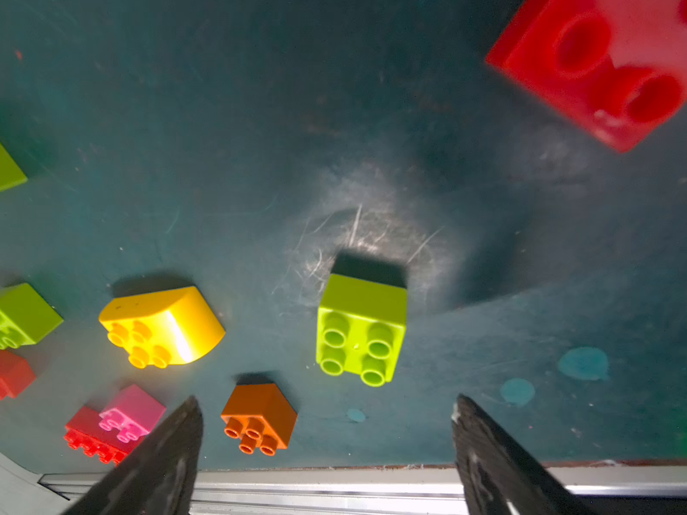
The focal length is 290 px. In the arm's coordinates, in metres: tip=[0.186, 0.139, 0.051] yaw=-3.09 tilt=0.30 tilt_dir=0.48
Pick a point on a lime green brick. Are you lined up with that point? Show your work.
Lime green brick: pixel (361, 320)
Going straight down, the gripper lands at: (336, 362)
Error right in the picture ≈ 0.008 m
Error up in the picture ≈ 0.021 m
Picture right, in the arm's axes = (cos(yaw), sin(yaw)) = (cos(-3.09), sin(-3.09)) = (-0.999, -0.052)
Picture up, in the arm's axes = (-sin(yaw), cos(yaw)) = (0.052, -0.999)
Move = error right × picture right + error up × picture up = 0.008 × (-0.999, -0.052) + 0.021 × (0.052, -0.999) = (-0.007, -0.021) m
New position = tip + move = (0.186, 0.139) + (-0.007, -0.021) = (0.179, 0.118) m
Length of the move = √((-0.007)² + (-0.021)²) = 0.022 m
Lined up (within 0.02 m)? 0.022 ≥ 0.02, so no
